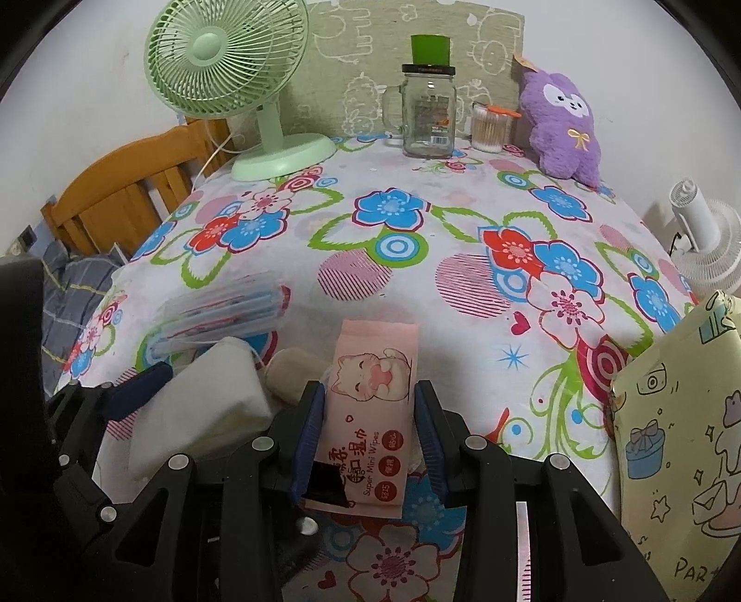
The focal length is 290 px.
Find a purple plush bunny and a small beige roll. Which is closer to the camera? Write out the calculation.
Purple plush bunny: pixel (562, 120), depth ~ 27.3 cm
Small beige roll: pixel (292, 366), depth ~ 14.2 cm
Depths: 14.2 < 27.3
Closer: small beige roll
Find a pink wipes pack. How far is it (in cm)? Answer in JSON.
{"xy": [369, 404], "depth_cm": 11.6}
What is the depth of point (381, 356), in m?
0.13
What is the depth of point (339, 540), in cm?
9.9
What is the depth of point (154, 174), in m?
0.47
